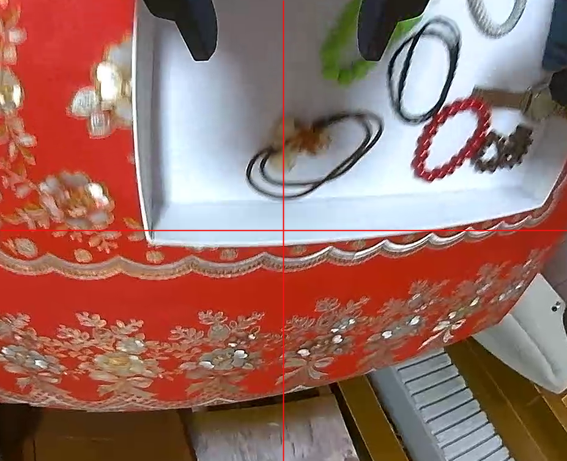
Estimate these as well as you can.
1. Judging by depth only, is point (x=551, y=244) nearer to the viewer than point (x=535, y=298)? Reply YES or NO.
YES.
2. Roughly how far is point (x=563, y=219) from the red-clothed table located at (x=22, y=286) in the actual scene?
I get 60.3 cm.
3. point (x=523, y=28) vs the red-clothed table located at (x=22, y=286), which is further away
The red-clothed table located at (x=22, y=286).
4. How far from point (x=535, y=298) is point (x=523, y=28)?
That's roughly 76.4 cm.
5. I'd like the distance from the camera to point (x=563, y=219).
About 41.2 cm.
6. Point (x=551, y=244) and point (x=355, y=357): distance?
About 31.8 cm, straight-line.
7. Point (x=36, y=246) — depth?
Roughly 22.2 cm.
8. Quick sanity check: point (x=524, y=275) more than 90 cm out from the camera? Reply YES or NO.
NO.
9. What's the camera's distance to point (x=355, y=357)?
Roughly 44.8 cm from the viewpoint.
